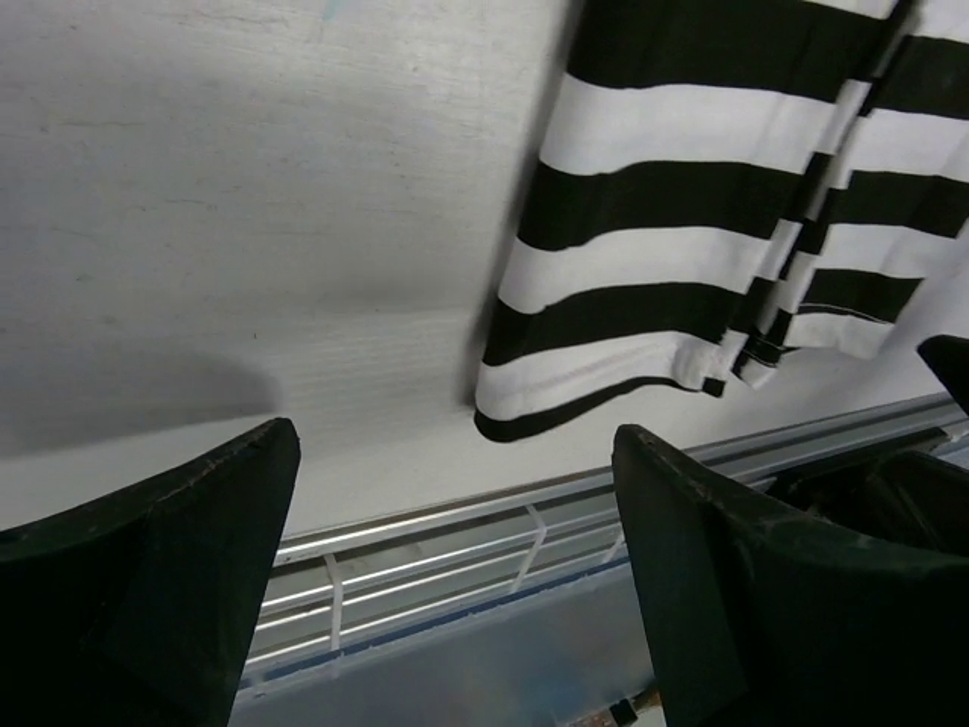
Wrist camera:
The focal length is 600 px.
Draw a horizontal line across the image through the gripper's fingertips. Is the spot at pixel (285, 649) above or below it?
Below.
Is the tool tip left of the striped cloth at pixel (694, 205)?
Yep.
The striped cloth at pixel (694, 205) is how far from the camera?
About 16.6 cm.
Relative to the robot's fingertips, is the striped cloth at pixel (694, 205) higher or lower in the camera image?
Higher.
